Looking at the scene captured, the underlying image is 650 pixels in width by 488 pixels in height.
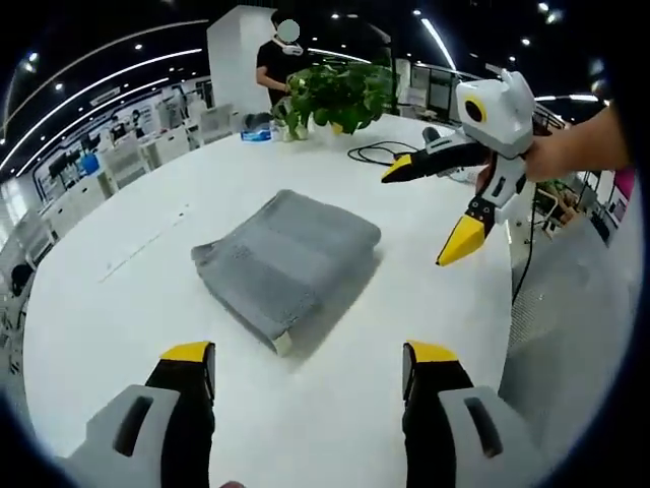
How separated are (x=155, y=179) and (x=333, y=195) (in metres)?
0.68

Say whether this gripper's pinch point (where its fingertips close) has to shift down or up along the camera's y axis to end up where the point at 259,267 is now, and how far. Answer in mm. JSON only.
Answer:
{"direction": "up", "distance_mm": 29}

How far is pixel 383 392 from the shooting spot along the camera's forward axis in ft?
0.51

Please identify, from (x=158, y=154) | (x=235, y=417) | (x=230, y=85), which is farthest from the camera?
(x=230, y=85)

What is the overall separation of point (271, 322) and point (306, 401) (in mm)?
79

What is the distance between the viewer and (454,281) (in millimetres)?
244

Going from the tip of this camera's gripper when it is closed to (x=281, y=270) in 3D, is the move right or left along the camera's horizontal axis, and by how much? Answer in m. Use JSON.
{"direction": "left", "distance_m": 0.035}

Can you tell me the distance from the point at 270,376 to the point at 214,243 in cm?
19.1

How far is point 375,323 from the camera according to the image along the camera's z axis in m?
0.21

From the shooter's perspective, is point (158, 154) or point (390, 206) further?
point (158, 154)

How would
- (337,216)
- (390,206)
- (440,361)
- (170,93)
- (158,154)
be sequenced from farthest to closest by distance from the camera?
(170,93) → (158,154) → (390,206) → (337,216) → (440,361)

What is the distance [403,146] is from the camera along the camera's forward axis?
68.2 cm

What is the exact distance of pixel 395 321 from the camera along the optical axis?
0.692ft

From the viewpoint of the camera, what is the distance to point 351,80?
0.48 m

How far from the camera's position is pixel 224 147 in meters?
0.76

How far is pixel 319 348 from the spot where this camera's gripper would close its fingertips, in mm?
84

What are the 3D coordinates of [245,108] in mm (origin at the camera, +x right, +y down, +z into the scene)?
(-1028, -1991, 2483)

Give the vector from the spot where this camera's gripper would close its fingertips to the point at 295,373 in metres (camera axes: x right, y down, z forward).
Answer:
(-0.018, 0.066, 0.050)

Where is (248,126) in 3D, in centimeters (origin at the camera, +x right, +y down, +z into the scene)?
(-29.4, -51.7, 78.2)

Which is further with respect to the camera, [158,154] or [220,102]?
[220,102]

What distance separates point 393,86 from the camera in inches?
54.03

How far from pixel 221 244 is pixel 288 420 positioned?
22.5 centimetres

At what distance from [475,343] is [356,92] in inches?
25.62

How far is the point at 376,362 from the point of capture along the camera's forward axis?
17.9 centimetres

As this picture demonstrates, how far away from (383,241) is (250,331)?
0.22 meters

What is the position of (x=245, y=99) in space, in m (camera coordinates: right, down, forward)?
(-1.033, -2.132, 2.426)

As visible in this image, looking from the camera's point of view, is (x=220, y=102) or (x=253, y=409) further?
(x=220, y=102)
